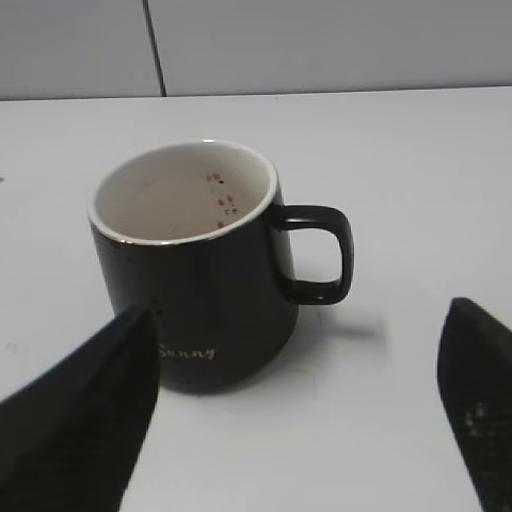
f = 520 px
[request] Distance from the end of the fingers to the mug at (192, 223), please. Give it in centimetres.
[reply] My estimate: 17.1cm.
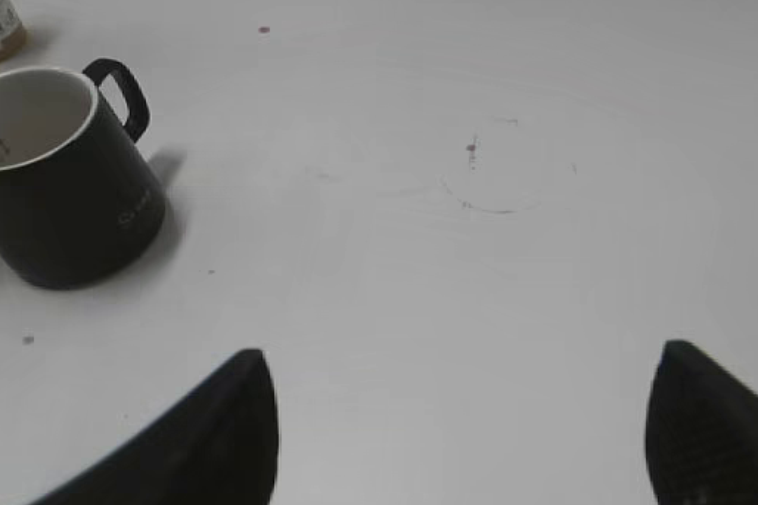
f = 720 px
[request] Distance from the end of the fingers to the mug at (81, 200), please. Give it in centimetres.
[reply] My estimate: 31.2cm.
